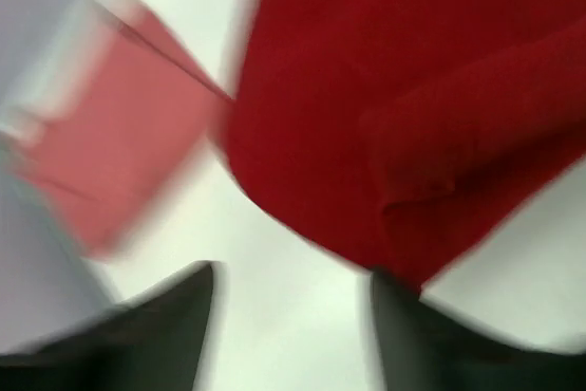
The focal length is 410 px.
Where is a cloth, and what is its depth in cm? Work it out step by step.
Location: (101, 160)
Endpoints: (49, 199), (175, 41)
Apparent size = sqrt((175 - 49)**2 + (199 - 41)**2) = 202 px
True size ~ 26.2 cm
Depth = focal length * true size / apparent size = 410 * 26.2 / 202 = 53.2 cm
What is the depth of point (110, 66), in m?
0.52
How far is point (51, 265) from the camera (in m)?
0.56
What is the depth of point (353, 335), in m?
0.43
